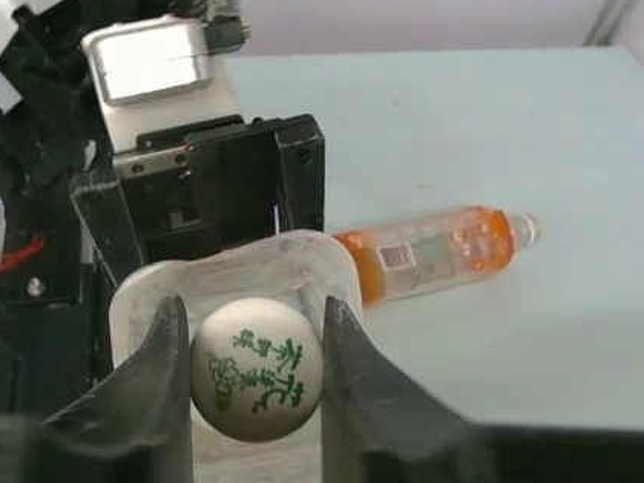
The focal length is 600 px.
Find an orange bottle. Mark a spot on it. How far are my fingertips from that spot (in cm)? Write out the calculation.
Where the fingertips would meet: pixel (265, 309), depth ≈ 14.9 cm
Orange bottle: pixel (436, 252), depth ≈ 53.1 cm
Forward = object depth − fingertip depth = 53.1 − 14.9 = 38.2 cm
Right of the fingertips ≈ 14.8 cm
Down from the fingertips ≈ -0.7 cm
Distance = √(forward² + right² + down²) = √(38.2² + 14.8² + (-0.7)²) = 41.0 cm
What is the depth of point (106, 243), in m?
0.268
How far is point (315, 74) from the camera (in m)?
0.764
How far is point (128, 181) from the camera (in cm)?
25.9
